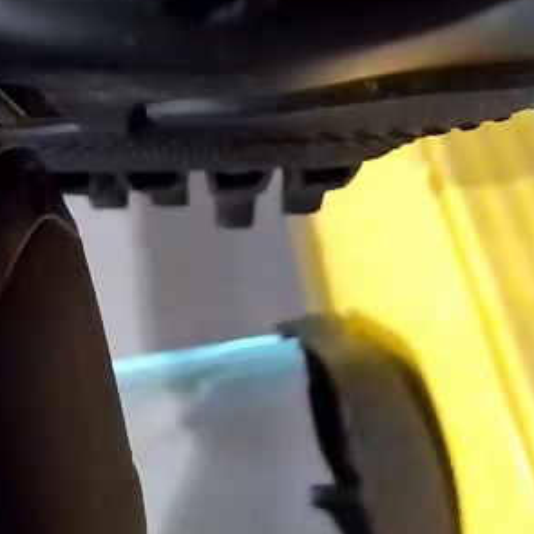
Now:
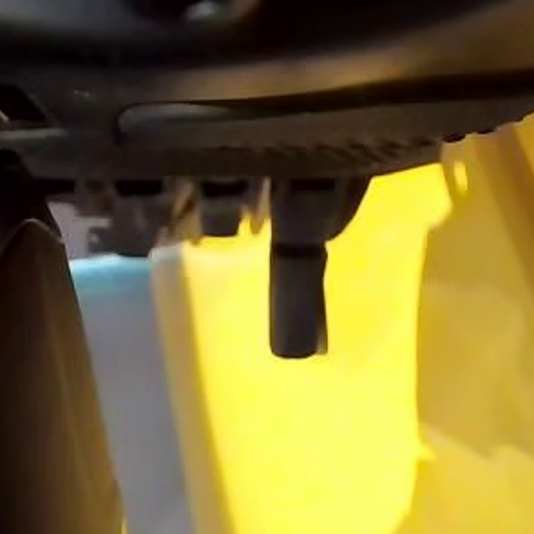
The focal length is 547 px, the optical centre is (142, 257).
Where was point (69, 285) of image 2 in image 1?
on the gripper
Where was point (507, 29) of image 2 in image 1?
on the gripper
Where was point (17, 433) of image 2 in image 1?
on the gripper
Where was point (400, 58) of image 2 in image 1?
on the gripper
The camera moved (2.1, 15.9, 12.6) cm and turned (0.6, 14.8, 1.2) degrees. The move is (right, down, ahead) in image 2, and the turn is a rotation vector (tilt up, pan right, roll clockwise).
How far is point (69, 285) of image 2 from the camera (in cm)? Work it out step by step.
Match in image 1: it moves with the camera, so can't triangulate
Depth by eye ≈ 8.0 cm
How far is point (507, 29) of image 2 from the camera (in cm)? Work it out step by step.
Match in image 1: it moves with the camera, so can't triangulate
Depth by eye ≈ 6.2 cm
